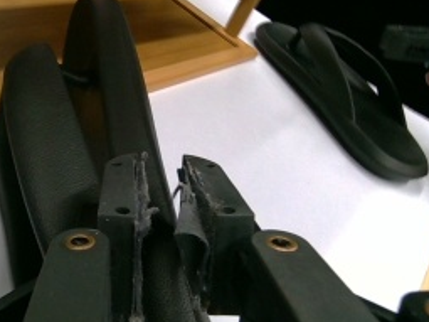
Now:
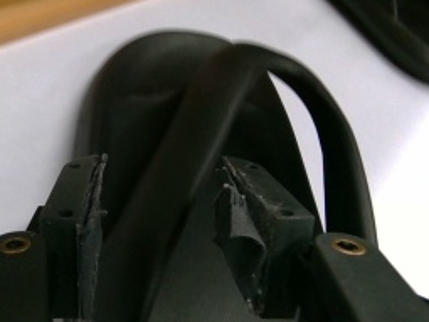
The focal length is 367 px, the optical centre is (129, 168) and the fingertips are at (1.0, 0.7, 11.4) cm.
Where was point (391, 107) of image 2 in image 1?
[347, 194]
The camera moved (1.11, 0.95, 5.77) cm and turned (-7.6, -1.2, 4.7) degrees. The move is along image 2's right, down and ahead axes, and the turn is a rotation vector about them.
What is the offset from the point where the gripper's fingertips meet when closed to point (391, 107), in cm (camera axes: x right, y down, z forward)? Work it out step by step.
In image 1: (347, 194)
Lens distortion: small
Corrected for the turn = (347, 194) rotated by (7.6, 1.2, -4.7) degrees = (358, 127)
Parallax in x = 358 − 391 = -33 px
Pixels from centre = 358 − 129 = 229 px
Depth = (focal length × move right − pixels from centre × move ahead) / parallax = (367 × 1.11 − 229 × 5.77) / (-33) = (407.37 − 1321.33) / (-33) = -913.96 / (-33) = 27.7 cm
Right of the camera ≈ 20.0 cm
Down from the camera ≈ -4.7 cm
From the fingertips = (right, down, depth) − fingertips = (20.0, -4.7, 27.7) − (1.0, 0.7, 11.4) = (19.0, -5.4, 16.3) cm
Between the fingers? no
